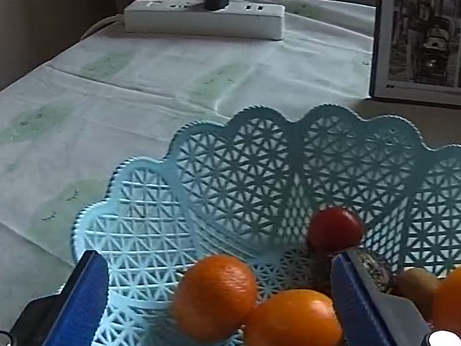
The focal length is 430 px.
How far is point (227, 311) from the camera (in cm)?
16.4
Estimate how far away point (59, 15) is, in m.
0.756
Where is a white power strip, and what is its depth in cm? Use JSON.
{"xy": [184, 18], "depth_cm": 47.5}
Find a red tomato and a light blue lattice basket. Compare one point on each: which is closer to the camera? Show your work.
Red tomato: at (334, 229), depth ≈ 20.9 cm
Light blue lattice basket: at (238, 188), depth ≈ 23.7 cm
Comparison: 20.9 < 23.7
Closer: red tomato
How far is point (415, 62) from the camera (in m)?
0.344
